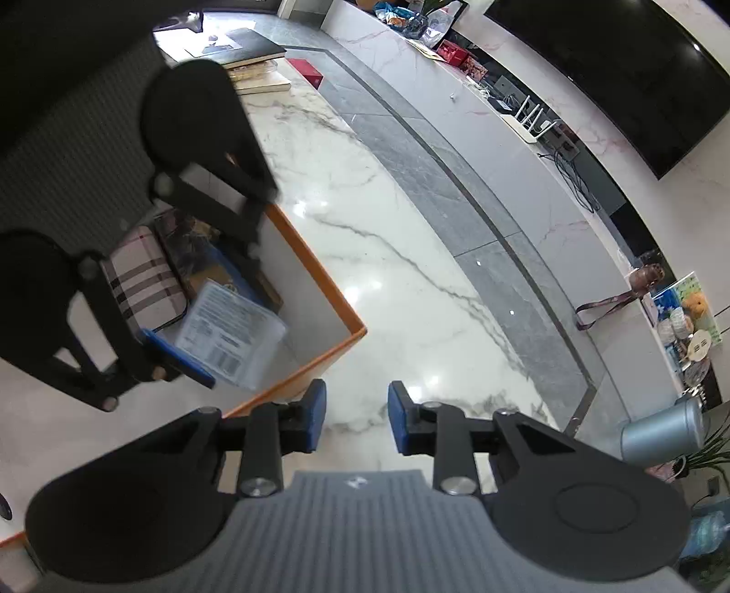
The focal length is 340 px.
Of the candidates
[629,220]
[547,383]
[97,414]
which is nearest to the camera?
[97,414]

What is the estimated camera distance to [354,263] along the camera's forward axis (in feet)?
1.26

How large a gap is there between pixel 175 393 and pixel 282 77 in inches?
21.89

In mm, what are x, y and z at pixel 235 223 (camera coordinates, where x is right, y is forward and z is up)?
(-53, 136, 36)

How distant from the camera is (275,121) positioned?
460 mm

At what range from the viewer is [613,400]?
45.98 inches

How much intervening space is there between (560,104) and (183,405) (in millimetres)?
1825

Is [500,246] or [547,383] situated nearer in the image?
[547,383]

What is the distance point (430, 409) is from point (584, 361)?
1.42 metres

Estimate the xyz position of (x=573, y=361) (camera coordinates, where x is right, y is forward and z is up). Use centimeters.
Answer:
(83.4, 114.7, -21.2)

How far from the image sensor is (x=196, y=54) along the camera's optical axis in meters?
0.40

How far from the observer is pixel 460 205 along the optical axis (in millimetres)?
1306

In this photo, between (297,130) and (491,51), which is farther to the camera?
(491,51)

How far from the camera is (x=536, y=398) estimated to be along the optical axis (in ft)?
1.33

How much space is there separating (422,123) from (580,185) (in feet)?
2.80

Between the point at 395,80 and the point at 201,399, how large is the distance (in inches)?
78.60

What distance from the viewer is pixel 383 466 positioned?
285mm

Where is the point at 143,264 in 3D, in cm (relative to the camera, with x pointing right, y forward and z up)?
(-18.8, 25.2, 3.7)

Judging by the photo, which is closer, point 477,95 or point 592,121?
point 592,121

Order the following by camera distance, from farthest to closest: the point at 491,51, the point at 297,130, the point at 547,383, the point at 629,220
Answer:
the point at 491,51
the point at 629,220
the point at 547,383
the point at 297,130

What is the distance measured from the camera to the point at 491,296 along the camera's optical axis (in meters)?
1.11

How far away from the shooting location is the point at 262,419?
8.6cm

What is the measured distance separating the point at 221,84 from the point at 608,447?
1.53 m
